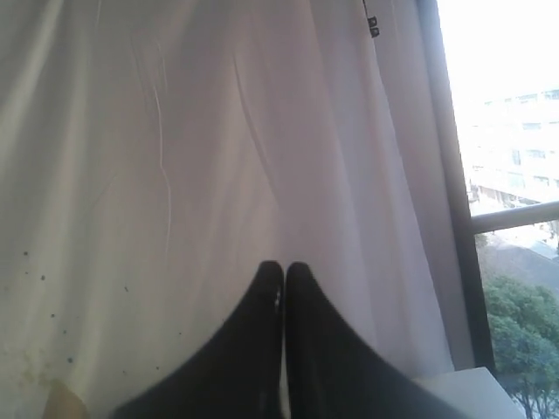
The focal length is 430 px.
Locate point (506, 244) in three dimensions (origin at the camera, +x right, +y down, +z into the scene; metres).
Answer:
(0.665, 0.160, 1.270)

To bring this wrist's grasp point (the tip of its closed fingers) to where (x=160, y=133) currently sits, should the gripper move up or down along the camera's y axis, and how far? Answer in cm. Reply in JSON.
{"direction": "up", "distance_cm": 14.3}

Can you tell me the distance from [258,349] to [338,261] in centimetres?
81.0

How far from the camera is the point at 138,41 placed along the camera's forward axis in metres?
0.82

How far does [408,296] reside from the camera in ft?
2.85

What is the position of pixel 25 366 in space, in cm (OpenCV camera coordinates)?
(-51.0, 35.5, 87.7)

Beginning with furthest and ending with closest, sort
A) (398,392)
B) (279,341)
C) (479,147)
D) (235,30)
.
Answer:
(479,147), (235,30), (279,341), (398,392)

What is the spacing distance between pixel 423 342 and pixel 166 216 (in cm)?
57.4

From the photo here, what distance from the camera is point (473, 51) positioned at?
1129 millimetres

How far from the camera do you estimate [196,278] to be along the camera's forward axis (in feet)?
2.84

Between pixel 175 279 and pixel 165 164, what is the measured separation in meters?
0.23

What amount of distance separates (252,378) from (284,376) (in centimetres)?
5.0

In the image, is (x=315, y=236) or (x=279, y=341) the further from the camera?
(x=315, y=236)

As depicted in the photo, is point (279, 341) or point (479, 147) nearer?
point (279, 341)

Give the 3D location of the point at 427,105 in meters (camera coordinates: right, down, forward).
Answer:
(0.371, -0.212, 1.078)

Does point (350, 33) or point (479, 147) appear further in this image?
point (479, 147)

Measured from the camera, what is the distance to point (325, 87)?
32.93 inches

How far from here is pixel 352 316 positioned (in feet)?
2.88

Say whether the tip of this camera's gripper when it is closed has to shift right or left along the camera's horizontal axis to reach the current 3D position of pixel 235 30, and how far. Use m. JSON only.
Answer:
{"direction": "left", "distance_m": 0.084}

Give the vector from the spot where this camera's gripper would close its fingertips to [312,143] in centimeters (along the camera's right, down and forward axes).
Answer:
(6.4, -12.5, 72.3)

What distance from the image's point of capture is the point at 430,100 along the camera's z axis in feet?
3.56

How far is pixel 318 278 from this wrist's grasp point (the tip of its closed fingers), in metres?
0.77

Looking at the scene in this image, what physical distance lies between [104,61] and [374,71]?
1.713ft

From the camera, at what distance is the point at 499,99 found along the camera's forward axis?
1154mm

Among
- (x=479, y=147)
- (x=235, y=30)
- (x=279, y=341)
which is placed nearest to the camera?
(x=279, y=341)

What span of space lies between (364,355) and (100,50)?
882 millimetres

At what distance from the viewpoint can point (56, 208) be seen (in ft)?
2.76
